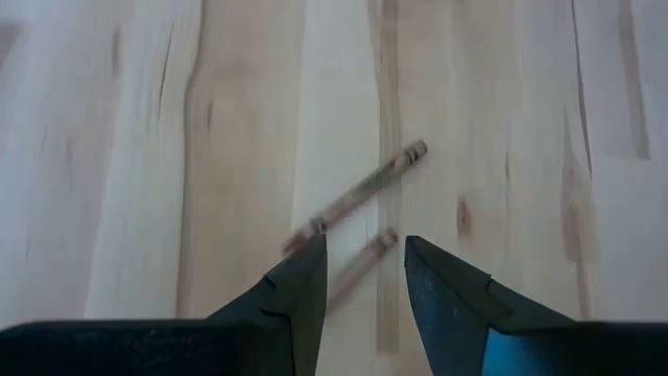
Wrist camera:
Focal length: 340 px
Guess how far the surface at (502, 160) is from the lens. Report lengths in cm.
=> Somewhere near 19.2 centimetres.
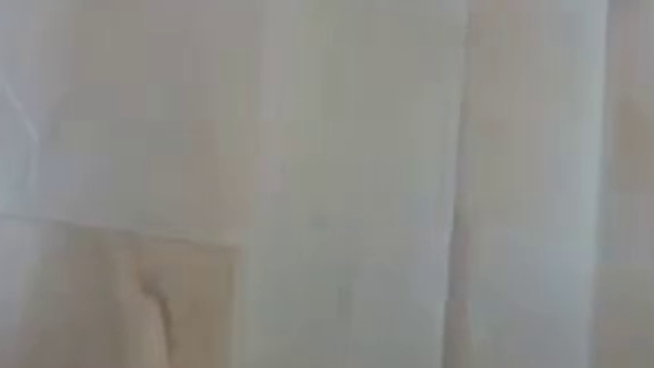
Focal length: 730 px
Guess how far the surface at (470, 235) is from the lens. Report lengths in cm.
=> Somewhere near 14.3 centimetres.
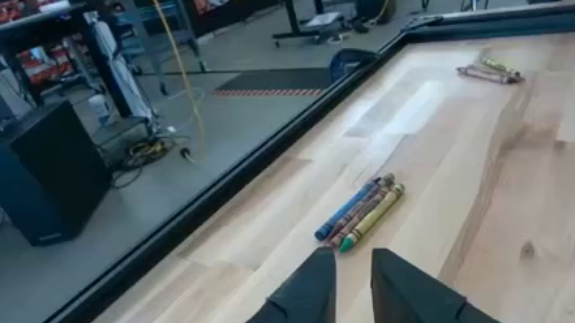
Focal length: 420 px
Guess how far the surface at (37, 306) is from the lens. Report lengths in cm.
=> Somewhere near 183.8 centimetres.
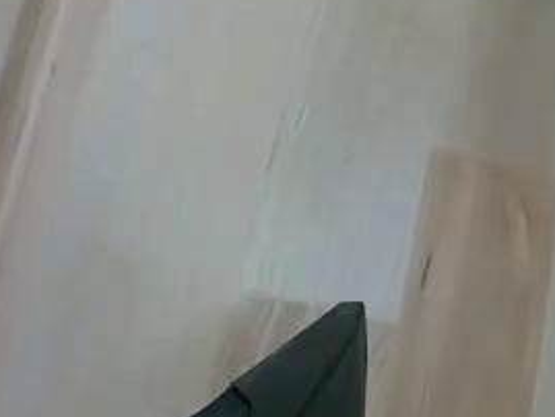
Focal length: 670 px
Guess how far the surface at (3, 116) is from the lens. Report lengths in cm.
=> Somewhere near 16.1 centimetres.
